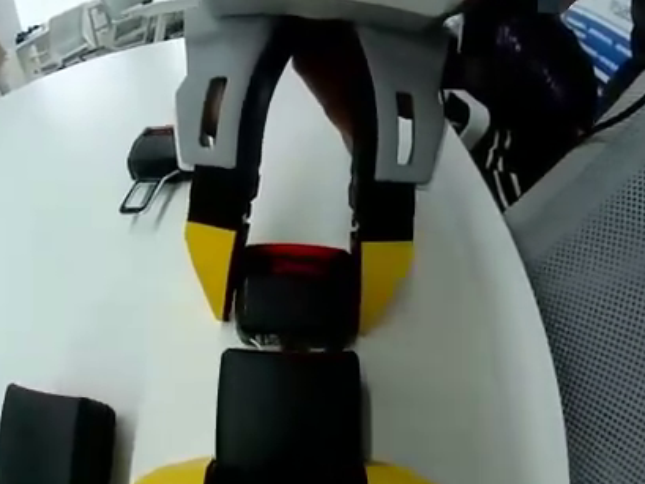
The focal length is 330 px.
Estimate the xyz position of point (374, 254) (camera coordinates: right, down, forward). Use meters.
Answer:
(0.021, 0.005, 0.135)

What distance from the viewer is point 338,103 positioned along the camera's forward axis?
0.14m

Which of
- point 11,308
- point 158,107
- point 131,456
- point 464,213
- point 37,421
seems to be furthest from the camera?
point 158,107

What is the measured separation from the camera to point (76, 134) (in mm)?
265

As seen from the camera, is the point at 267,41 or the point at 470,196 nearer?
the point at 267,41

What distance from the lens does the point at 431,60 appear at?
106mm

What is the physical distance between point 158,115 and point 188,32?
0.21 metres

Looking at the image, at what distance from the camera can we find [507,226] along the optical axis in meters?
0.24

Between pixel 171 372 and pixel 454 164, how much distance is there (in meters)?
0.26

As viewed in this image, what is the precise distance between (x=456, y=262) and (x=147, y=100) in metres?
0.34

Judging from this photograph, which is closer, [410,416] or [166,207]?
[410,416]

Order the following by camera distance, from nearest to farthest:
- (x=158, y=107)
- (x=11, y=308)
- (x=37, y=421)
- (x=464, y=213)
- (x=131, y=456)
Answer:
(x=37, y=421) < (x=131, y=456) < (x=11, y=308) < (x=464, y=213) < (x=158, y=107)

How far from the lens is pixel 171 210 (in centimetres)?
19.7

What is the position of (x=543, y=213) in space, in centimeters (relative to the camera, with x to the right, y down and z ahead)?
(16.4, -2.9, 21.1)

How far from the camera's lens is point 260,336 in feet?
0.44

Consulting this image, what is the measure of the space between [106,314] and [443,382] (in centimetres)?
17.5

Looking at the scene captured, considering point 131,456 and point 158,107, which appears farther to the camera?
point 158,107

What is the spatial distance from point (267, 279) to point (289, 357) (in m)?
0.04

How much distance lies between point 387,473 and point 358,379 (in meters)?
0.04

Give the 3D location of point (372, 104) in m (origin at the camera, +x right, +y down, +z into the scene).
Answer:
(0.019, -0.051, 0.117)

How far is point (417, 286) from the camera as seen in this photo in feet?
0.59

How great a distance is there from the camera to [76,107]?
0.31 metres

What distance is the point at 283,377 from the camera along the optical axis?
0.344 feet
